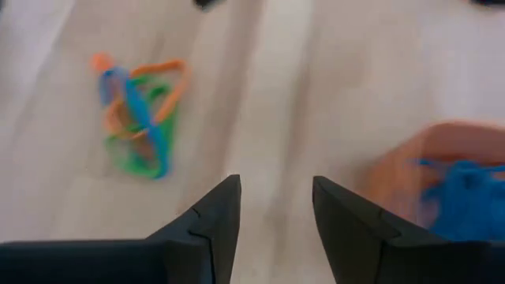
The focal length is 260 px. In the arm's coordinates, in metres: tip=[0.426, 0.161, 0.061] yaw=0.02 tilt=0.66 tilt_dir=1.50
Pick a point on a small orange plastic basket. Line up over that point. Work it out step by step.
Small orange plastic basket: pixel (451, 141)
Where the gripper would land: (262, 199)
Gap right in the image ≈ 0.114 m
Gap up in the image ≈ 0.034 m
Image right, in the arm's axes = (cos(yaw), sin(yaw)) = (cos(0.02), sin(0.02)) = (1.000, 0.020)
Image up, in the arm's axes = (-sin(yaw), cos(yaw)) = (-0.020, 1.000)
Move = gap right · image right + gap up · image up = 0.114 · (1.000, 0.020) + 0.034 · (-0.020, 1.000) = (0.113, 0.036) m
New position = tip + move = (0.426, 0.161) + (0.113, 0.036) = (0.539, 0.197) m
Length of the move = √(0.113² + 0.036²) = 0.119 m
Lined up before the move (within 0.02 m)? 0.119 ≥ 0.02, so no
